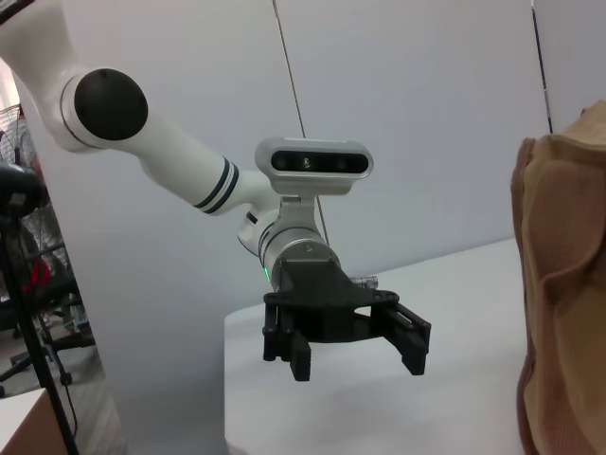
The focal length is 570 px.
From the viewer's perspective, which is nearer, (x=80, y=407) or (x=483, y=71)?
(x=483, y=71)

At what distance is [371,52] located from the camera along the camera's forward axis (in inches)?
34.98

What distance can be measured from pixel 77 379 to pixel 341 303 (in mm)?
2871

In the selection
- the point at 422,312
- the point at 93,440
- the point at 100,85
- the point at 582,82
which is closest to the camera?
the point at 100,85

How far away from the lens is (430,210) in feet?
3.09

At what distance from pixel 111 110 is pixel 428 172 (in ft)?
1.88

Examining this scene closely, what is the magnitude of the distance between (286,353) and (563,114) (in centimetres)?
71.2

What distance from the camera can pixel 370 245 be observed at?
0.94 metres

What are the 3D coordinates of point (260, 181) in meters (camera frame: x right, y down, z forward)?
(-0.054, -0.053, 0.637)

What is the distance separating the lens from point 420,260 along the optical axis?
0.95 meters

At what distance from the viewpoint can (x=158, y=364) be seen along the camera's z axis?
3.022ft

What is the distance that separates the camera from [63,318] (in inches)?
132.20

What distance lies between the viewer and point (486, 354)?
1.914ft

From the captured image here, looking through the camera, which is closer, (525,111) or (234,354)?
(234,354)

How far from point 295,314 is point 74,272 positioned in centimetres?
56.5

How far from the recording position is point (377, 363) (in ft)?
2.02

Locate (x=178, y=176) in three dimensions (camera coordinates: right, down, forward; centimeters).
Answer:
(-12.8, -5.1, 56.2)

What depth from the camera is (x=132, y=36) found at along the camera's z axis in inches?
32.76

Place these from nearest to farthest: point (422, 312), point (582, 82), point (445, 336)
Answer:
point (445, 336), point (422, 312), point (582, 82)

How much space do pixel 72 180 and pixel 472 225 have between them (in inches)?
24.92

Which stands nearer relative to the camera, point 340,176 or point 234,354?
point 340,176

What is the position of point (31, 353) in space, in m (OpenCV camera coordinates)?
(-0.741, 0.332, 1.545)

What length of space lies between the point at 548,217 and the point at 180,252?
2.162 ft
